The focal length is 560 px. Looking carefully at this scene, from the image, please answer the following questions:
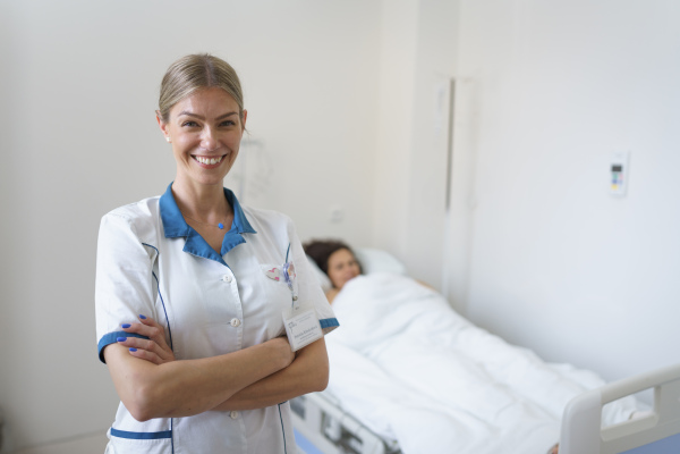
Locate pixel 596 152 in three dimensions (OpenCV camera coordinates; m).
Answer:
(1.20, -0.35, 2.61)

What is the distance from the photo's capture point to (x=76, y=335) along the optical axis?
8.78 feet

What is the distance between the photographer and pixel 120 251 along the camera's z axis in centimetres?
110

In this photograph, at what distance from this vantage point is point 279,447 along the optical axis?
1.26 meters

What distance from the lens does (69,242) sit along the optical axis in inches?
103

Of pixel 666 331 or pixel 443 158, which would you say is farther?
pixel 443 158

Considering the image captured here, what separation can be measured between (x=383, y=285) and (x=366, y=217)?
3.39 feet

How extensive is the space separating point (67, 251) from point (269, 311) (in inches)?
71.0

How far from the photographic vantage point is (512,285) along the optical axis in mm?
3139

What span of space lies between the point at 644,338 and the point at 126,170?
2510 mm

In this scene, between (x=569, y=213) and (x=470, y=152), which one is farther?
(x=470, y=152)

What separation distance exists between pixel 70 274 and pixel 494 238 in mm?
2257

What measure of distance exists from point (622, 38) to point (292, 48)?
171cm

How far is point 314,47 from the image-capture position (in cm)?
332

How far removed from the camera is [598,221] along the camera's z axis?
2.62 m

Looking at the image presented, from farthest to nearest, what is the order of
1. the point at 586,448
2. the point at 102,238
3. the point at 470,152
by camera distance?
the point at 470,152 > the point at 586,448 > the point at 102,238

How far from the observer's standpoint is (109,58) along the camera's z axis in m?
2.65

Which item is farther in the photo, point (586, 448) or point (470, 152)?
point (470, 152)

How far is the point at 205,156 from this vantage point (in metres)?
1.19

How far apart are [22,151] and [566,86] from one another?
2.57 meters

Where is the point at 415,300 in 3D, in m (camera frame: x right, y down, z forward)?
(0.37, 0.36, 2.77)

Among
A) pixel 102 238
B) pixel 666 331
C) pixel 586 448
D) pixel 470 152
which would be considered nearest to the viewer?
pixel 102 238

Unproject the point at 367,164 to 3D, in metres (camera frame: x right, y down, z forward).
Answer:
(0.18, -0.41, 3.69)
